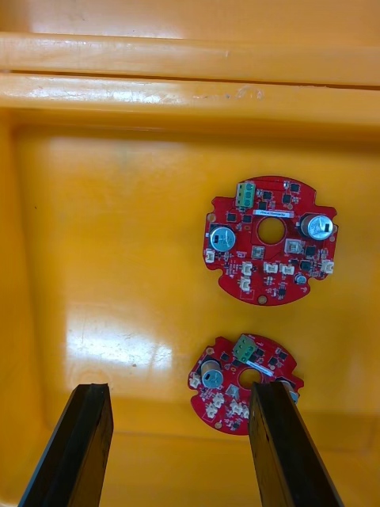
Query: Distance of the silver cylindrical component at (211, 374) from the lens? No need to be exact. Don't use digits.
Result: Twenty-three centimetres
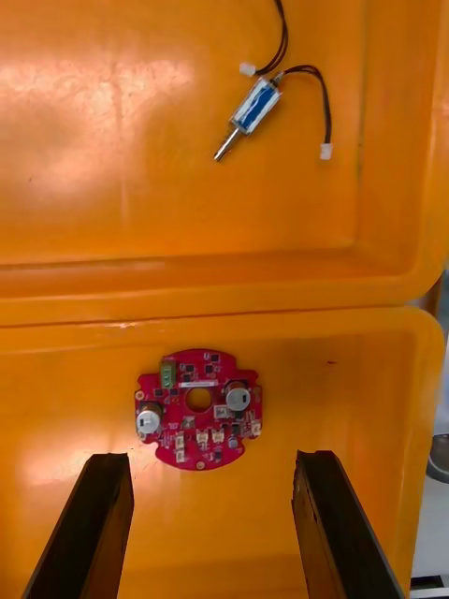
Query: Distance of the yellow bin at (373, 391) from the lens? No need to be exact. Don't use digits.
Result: Twenty-five centimetres
